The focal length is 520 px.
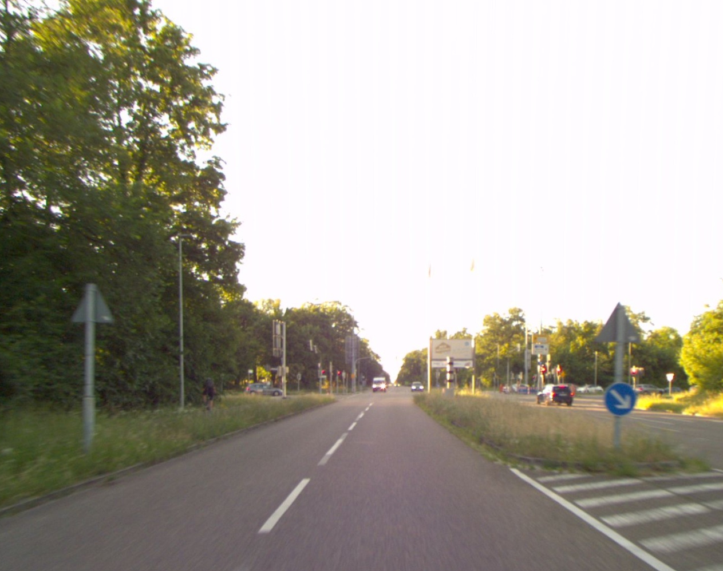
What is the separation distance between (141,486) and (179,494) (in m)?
1.33

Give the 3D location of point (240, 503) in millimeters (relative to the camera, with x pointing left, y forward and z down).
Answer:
(1728, 7043, 3112)

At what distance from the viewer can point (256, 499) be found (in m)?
7.30

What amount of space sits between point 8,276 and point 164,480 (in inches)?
368

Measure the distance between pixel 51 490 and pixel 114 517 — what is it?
162cm

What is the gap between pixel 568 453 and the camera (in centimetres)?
860

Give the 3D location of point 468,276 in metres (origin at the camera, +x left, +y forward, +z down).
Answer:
(-7.86, 38.55, -0.43)

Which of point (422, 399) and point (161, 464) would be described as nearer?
point (161, 464)

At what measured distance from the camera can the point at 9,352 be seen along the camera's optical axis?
14008 mm

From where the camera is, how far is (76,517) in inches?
258

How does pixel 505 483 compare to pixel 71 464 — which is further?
pixel 71 464

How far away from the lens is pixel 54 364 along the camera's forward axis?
607 inches

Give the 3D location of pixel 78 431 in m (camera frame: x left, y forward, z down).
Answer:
(5.18, 9.39, 2.69)

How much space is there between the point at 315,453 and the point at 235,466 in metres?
2.15

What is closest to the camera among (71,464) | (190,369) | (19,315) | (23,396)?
(71,464)

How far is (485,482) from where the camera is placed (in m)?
8.16

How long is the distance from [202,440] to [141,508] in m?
6.84

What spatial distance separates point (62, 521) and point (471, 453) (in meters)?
8.13

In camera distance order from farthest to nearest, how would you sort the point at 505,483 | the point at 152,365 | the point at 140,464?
the point at 152,365, the point at 140,464, the point at 505,483

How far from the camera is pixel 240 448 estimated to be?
1338 cm

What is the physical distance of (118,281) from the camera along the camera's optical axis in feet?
69.5

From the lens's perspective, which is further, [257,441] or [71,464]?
[257,441]

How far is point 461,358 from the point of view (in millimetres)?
37752
